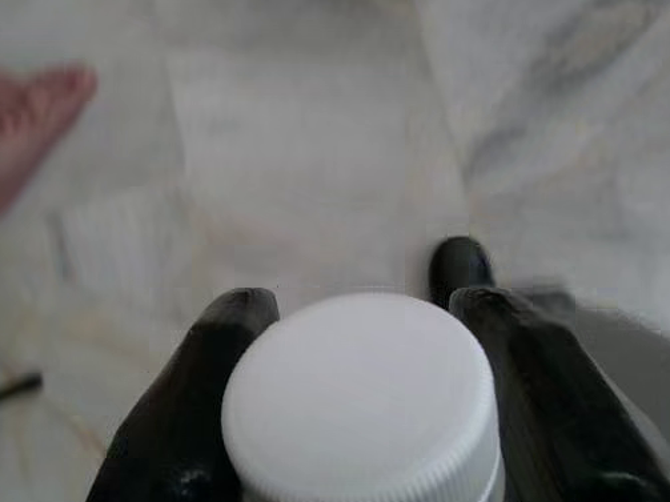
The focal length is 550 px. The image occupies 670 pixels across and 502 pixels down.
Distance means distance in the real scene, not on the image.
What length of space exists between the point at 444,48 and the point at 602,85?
0.186 metres

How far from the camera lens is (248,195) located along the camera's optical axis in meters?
0.664

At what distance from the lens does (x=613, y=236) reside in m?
0.613

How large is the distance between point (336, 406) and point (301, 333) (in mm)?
12

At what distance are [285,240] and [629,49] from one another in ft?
1.489

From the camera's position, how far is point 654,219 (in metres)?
0.611

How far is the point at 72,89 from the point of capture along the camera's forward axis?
0.734 metres

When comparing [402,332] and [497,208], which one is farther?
[497,208]

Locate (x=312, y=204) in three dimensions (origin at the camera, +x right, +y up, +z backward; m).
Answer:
(-0.028, 0.056, -0.648)

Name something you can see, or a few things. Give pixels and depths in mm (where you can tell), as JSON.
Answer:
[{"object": "floor", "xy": [295, 121], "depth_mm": 662}, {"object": "clear plastic bottle", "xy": [362, 458]}, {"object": "round white cap", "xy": [358, 416], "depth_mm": 60}]

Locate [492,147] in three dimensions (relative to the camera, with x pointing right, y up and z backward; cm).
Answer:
(18.2, 12.1, -63.1)

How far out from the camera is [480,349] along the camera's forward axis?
0.067m

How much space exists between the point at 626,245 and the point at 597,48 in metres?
0.230

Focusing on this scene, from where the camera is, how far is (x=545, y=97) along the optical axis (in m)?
0.631

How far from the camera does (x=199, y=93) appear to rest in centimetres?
68.9

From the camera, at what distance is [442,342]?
6.7 cm

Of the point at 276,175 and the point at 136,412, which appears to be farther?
the point at 276,175

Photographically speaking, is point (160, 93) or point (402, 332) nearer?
point (402, 332)
